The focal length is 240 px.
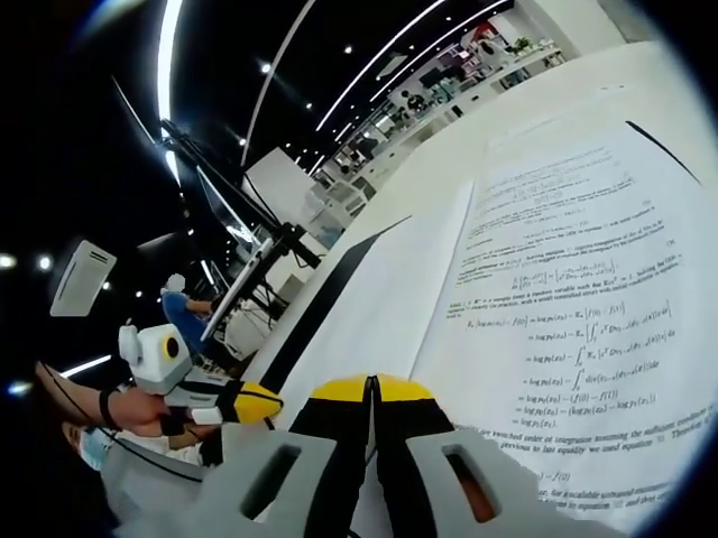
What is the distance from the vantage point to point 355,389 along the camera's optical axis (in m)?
0.092

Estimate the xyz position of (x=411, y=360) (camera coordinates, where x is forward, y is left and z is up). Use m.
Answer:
(0.137, -0.026, -0.053)

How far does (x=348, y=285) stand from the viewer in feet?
1.087

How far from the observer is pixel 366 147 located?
14.258ft

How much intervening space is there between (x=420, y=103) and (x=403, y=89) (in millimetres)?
578

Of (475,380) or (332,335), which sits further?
(332,335)

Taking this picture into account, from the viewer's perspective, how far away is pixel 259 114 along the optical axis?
3.088m

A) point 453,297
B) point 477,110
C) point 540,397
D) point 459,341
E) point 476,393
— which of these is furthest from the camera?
point 477,110

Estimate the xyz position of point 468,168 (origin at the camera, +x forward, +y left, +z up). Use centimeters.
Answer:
(30.9, -15.1, 15.9)

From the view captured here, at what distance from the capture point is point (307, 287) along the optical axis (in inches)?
21.28

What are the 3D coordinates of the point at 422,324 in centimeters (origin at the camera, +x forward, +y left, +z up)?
(15.3, -3.6, -3.4)

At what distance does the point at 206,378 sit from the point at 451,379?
26.0 centimetres

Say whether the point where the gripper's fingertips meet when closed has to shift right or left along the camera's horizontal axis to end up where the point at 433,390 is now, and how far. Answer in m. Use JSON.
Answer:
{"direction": "right", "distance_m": 0.029}

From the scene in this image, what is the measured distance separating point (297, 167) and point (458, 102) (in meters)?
3.643

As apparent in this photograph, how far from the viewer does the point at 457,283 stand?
15.4 centimetres

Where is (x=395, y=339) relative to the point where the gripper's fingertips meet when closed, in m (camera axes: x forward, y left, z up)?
(0.040, -0.016, 0.015)

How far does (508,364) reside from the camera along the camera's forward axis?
0.085 metres

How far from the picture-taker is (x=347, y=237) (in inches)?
23.60

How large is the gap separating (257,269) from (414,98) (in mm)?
5682

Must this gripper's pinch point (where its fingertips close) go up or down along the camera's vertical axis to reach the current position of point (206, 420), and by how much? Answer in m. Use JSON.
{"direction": "down", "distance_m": 0.084}

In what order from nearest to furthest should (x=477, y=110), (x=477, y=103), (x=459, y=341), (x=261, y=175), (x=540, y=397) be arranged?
1. (x=540, y=397)
2. (x=459, y=341)
3. (x=477, y=110)
4. (x=477, y=103)
5. (x=261, y=175)

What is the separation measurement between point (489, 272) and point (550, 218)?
0.190 feet

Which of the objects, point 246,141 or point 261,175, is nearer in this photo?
point 246,141

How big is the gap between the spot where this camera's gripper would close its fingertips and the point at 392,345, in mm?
41

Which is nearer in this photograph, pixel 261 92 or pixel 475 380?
pixel 475 380

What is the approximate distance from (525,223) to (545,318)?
7.9 centimetres

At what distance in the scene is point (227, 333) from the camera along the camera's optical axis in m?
1.645
